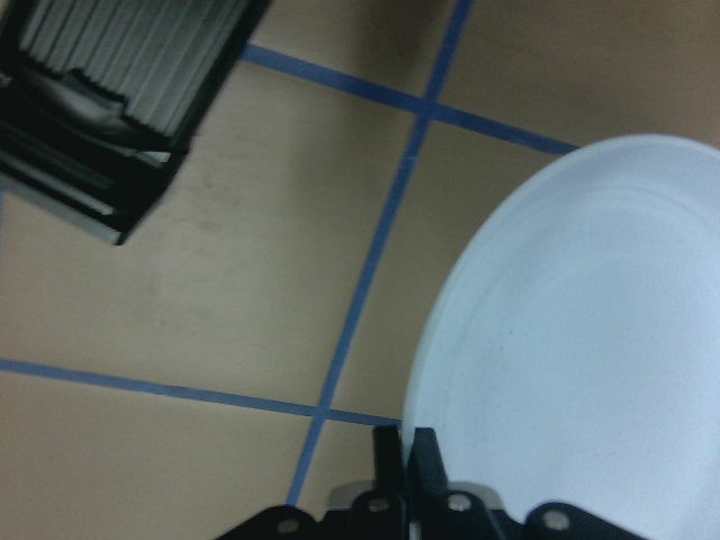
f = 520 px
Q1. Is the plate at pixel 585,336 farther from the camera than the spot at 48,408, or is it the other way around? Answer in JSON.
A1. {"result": "spot at 48,408"}

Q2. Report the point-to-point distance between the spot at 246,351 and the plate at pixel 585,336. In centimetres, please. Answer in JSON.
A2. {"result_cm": 24.8}

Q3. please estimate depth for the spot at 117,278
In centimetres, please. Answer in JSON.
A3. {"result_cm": 34.2}

